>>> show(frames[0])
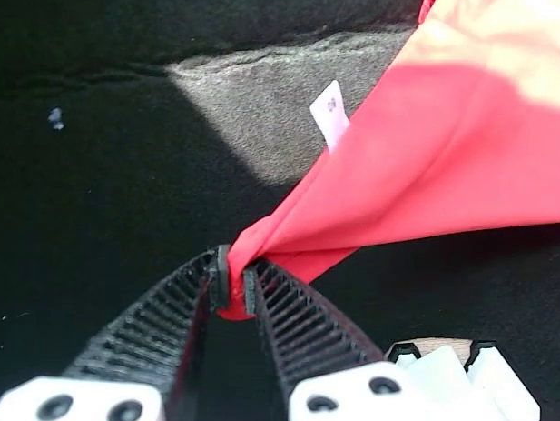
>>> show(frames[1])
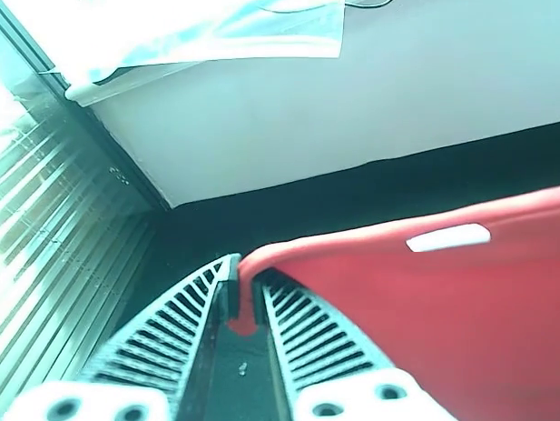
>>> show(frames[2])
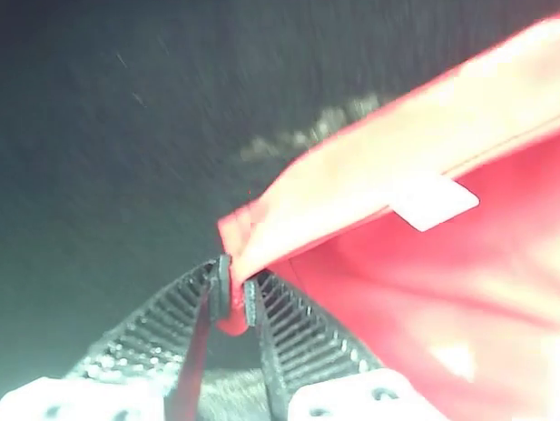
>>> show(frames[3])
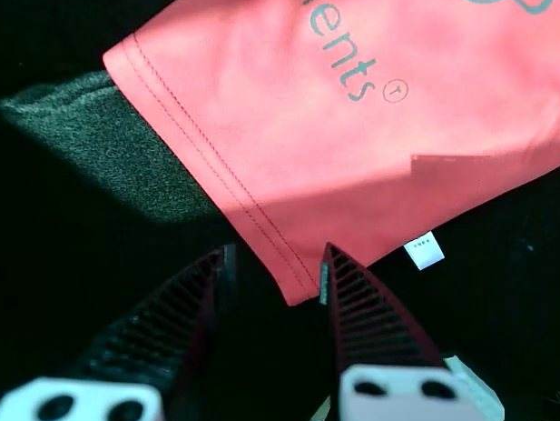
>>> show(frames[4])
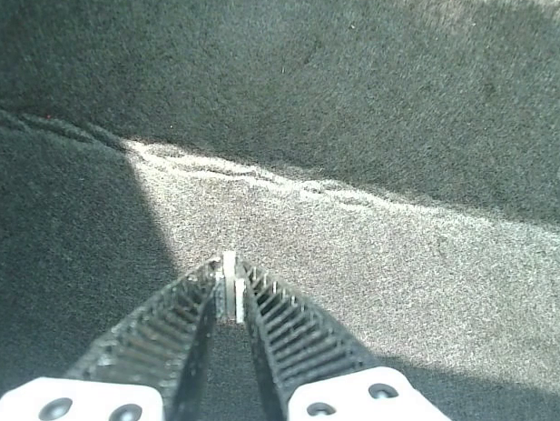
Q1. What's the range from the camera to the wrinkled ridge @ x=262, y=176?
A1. Roughly 20.8 cm

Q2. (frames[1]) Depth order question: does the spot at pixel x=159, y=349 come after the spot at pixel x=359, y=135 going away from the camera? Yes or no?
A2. No

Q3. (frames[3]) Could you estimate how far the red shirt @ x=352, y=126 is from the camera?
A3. Roughly 19.0 cm

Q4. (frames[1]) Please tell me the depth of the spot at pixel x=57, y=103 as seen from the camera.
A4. Roughly 62.0 cm

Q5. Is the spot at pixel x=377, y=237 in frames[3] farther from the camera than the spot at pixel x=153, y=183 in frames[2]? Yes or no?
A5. Yes

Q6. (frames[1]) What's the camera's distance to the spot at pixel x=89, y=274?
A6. Roughly 64.1 cm

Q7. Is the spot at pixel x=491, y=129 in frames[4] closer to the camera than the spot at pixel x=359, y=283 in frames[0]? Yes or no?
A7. Yes

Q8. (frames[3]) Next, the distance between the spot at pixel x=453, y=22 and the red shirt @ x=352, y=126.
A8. Roughly 5.9 cm

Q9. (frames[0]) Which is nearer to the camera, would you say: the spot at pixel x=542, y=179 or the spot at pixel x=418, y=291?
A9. The spot at pixel x=542, y=179

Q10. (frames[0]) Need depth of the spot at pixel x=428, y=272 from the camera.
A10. Roughly 26.7 cm

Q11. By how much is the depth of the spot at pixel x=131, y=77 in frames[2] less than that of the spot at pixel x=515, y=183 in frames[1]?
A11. 36.1 cm

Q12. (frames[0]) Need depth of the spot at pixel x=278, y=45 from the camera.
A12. Roughly 24.5 cm

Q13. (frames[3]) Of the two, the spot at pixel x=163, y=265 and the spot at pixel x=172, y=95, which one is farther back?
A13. The spot at pixel x=163, y=265

